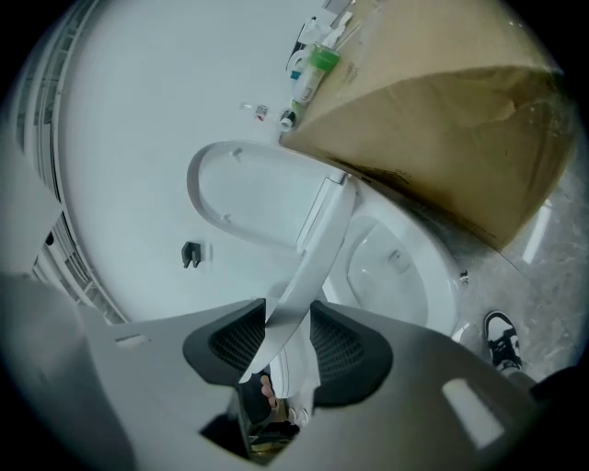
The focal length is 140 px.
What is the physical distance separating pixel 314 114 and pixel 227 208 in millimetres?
441

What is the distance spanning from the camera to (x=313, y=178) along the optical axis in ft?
1.46

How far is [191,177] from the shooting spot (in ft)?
1.40

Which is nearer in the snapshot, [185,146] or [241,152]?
[241,152]

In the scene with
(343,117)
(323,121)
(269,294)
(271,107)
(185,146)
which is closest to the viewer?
(343,117)

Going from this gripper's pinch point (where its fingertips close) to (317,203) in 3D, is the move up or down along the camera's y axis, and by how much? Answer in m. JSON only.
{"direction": "up", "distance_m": 0.162}

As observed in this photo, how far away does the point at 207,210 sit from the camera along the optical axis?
0.52 metres

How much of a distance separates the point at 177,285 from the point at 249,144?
128.6 centimetres

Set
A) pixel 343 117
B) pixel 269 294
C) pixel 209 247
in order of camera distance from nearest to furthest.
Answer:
pixel 343 117 → pixel 209 247 → pixel 269 294

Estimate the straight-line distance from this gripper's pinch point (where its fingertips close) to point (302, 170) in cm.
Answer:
41.7

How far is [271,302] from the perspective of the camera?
980 mm

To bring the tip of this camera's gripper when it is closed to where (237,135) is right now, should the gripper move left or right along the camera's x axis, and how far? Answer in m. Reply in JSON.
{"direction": "left", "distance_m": 0.255}

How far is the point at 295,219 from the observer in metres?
0.54

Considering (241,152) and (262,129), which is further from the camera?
(262,129)

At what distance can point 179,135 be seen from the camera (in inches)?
18.90

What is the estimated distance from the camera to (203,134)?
51.4 centimetres

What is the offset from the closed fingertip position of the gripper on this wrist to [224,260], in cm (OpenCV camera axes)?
(-49.0, 14.0, 83.0)

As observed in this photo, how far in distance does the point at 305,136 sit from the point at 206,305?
5.182 ft

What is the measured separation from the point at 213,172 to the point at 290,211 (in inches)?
12.39

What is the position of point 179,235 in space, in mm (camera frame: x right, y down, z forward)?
(-739, 6, 756)

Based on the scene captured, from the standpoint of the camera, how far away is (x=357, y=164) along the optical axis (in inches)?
13.22

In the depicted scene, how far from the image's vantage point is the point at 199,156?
389 millimetres

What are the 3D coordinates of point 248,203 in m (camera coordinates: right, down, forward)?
(-0.166, -0.115, 0.506)

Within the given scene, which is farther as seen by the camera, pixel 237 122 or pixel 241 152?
pixel 237 122

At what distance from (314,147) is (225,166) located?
11.77 inches

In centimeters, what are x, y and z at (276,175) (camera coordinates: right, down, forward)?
(-5.5, -19.8, 44.4)

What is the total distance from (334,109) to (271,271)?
3.541 ft
